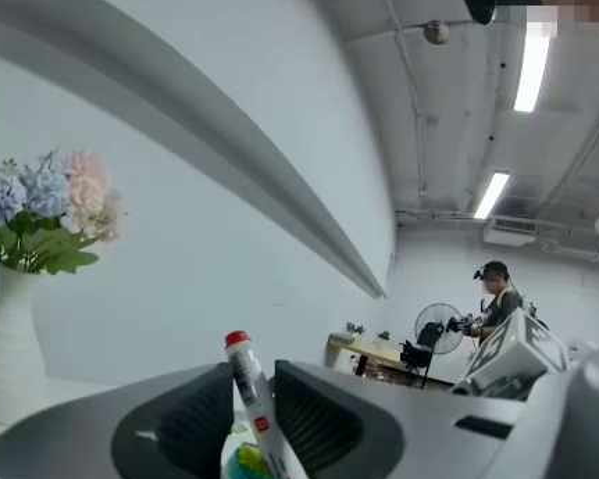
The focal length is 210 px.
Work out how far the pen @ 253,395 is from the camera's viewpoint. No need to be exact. 0.1 metres.
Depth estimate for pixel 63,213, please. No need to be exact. 0.1 metres.
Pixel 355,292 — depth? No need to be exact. 2.4 metres.
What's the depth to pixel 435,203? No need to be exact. 3.8 metres.
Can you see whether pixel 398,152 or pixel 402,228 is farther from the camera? Pixel 402,228.
